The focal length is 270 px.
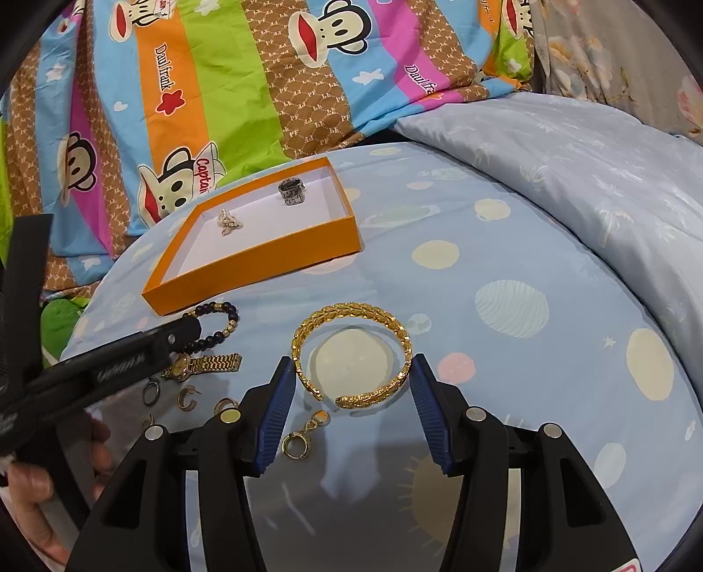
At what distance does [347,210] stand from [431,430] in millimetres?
173

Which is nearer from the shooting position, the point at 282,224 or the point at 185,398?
the point at 185,398

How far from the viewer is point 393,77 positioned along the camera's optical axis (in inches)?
17.19

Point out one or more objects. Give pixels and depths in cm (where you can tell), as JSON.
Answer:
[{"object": "grey-blue duvet", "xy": [593, 176]}, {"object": "gold bangle", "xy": [352, 308]}, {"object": "pendant", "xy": [303, 436], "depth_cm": 12.1}, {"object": "light blue spotted sheet", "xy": [505, 308], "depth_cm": 14.6}]

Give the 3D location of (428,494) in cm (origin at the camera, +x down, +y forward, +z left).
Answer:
(8.5, 9.2, -3.2)

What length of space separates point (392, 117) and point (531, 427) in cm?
51.4

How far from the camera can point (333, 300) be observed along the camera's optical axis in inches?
7.20

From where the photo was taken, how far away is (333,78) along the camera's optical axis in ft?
1.41

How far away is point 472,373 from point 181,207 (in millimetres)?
558

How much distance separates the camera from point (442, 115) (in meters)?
0.39

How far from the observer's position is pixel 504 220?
20.5 centimetres

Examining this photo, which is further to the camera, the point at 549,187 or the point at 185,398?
the point at 549,187

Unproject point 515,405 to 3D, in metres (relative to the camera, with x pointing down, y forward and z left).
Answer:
(0.053, 0.107, -0.078)

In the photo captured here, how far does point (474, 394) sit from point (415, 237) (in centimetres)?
13.4

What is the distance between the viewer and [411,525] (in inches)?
3.27

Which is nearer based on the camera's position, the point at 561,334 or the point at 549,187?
the point at 561,334

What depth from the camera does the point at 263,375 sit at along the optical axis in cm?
15.3

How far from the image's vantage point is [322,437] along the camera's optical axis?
0.12m
